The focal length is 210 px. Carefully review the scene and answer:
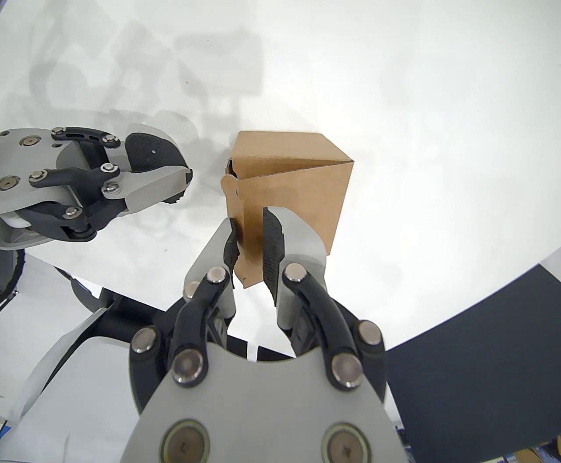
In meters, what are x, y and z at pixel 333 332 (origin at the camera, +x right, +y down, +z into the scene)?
(0.020, 0.034, 0.066)

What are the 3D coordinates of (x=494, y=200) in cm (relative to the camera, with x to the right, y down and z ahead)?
(28.8, -3.4, 24.5)

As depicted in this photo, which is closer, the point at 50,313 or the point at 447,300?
the point at 447,300

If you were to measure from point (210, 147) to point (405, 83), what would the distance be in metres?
0.194

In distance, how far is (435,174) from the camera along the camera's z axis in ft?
0.749

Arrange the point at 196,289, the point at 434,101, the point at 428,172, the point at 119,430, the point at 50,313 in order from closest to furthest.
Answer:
the point at 196,289
the point at 434,101
the point at 428,172
the point at 119,430
the point at 50,313

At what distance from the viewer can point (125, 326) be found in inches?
25.20

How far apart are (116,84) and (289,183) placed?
0.606ft

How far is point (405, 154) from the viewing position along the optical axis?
0.216 m

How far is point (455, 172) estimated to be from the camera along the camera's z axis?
0.226 metres

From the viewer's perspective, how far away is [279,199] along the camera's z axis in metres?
0.126

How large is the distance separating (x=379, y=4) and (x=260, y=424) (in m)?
0.259

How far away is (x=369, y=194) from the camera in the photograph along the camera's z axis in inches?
9.57

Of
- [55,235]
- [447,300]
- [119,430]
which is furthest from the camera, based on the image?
[447,300]

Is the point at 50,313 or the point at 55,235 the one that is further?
the point at 50,313

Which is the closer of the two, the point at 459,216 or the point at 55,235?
the point at 55,235

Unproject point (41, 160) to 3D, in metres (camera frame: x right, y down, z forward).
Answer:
(-0.133, -0.039, 0.113)

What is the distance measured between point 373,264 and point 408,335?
0.258 m

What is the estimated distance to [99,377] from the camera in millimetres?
321

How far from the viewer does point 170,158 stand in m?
0.147

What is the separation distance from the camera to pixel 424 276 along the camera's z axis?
0.326 meters

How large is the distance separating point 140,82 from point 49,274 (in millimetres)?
1680

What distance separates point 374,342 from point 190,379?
2.27 inches
